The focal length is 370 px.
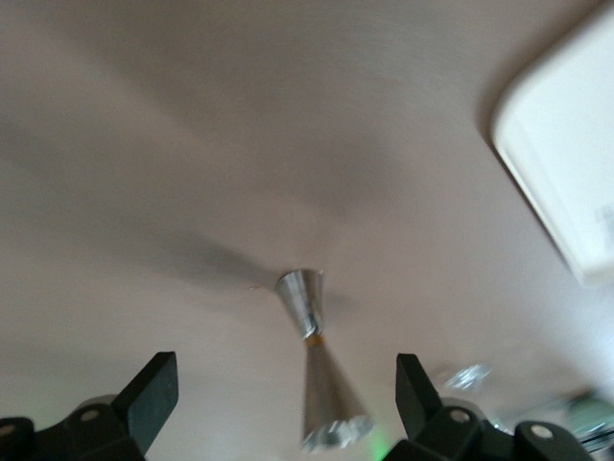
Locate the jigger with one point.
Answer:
(318, 364)

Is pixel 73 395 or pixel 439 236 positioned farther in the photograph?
pixel 73 395

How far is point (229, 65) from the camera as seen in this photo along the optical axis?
16.8cm

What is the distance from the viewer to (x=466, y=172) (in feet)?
0.819

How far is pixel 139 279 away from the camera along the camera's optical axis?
256 millimetres

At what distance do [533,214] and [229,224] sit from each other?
24.2cm

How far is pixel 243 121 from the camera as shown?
18.9cm

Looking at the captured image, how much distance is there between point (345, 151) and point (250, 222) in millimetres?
76

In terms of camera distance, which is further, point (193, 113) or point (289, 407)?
point (289, 407)

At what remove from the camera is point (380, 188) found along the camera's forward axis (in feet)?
0.799

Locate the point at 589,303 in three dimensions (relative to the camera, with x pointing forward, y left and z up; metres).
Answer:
(0.461, -0.350, -0.087)

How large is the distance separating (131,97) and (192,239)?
9.8cm

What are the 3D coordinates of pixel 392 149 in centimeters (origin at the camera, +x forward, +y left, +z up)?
(22.2, -5.0, 5.1)

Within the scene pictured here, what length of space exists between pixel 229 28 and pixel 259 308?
218mm

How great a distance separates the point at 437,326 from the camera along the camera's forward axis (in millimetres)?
414

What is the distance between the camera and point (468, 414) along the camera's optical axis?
0.340ft

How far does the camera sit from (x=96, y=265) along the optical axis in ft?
0.782

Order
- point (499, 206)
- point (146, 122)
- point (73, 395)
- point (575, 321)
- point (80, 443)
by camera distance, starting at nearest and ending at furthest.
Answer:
point (80, 443) < point (146, 122) < point (499, 206) < point (73, 395) < point (575, 321)
